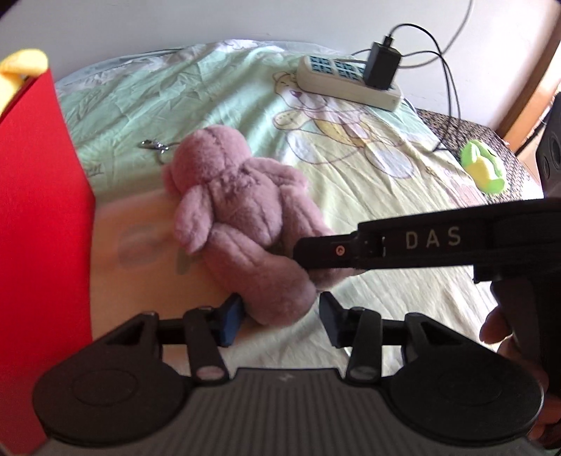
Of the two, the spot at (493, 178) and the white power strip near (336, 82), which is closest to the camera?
The white power strip near (336, 82)
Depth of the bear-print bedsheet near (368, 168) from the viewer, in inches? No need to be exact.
10 inches
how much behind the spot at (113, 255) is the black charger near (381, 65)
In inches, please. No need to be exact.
5 inches
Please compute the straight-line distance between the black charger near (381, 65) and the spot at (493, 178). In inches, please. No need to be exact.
17 inches
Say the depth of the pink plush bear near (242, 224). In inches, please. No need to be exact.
6 inches
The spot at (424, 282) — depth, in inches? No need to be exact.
8 inches
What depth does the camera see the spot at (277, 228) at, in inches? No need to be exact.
6 inches
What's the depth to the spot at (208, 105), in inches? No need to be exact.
11 inches
